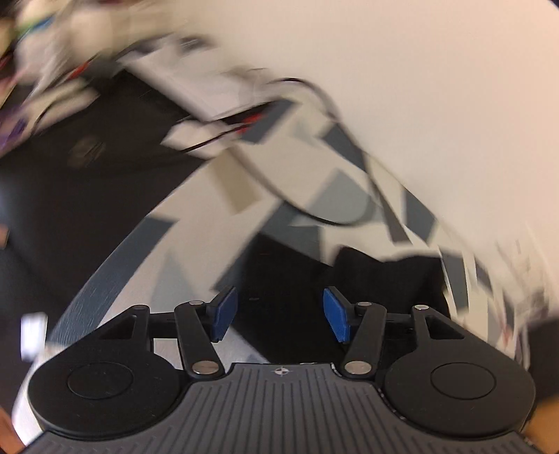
What's the distance from my viewpoint to pixel column 435, row 170, in centimeters?

43.0 cm.

Estimate the distance from the camera to pixel column 341, row 191. (Unit: centimeters)

35.5 cm.

Give an estimate of the distance between pixel column 229, row 152 and pixel column 435, row 170. (Unit: centimeters)

38.6 cm.

